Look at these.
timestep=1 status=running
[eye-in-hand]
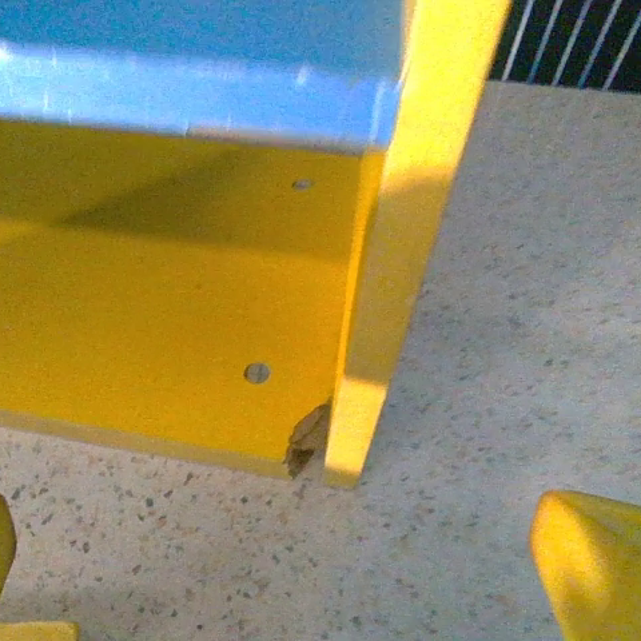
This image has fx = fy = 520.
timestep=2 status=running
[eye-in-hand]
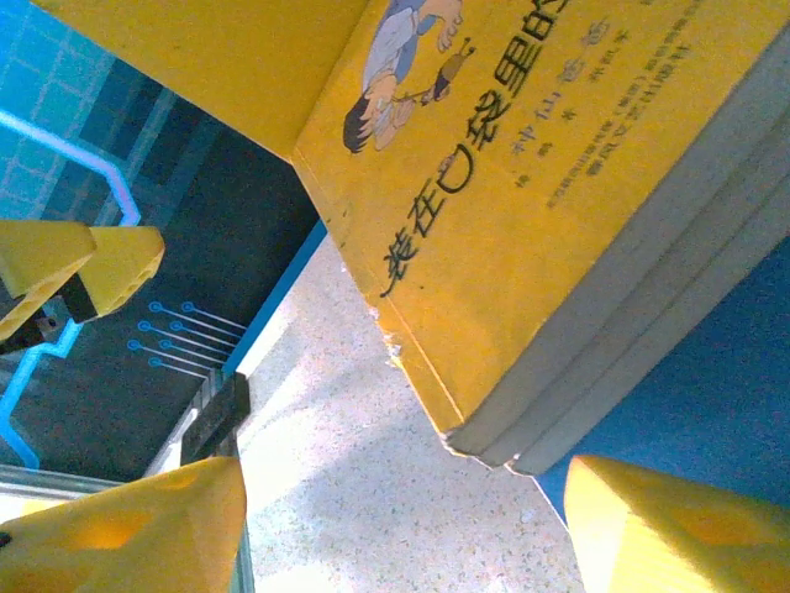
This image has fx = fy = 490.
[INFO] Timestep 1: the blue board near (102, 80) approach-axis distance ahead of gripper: 3.0 cm
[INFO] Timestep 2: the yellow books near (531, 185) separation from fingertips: 6.8 cm
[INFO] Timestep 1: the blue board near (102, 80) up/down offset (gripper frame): up 7.0 cm
